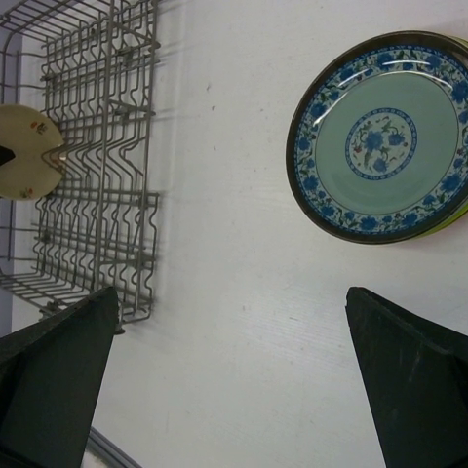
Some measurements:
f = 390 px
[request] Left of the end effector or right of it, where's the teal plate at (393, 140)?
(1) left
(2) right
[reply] 2
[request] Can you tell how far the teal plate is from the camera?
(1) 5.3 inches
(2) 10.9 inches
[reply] 2
